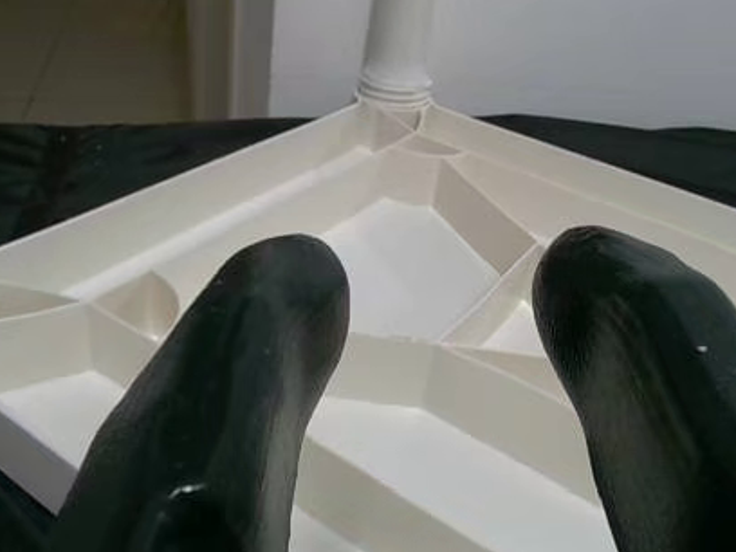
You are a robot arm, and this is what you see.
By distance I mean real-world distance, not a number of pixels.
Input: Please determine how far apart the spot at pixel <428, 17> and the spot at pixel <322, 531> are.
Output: roughly 39.6 centimetres
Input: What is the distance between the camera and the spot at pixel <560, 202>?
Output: roughly 40.2 centimetres
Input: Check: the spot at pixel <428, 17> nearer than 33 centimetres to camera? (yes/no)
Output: no
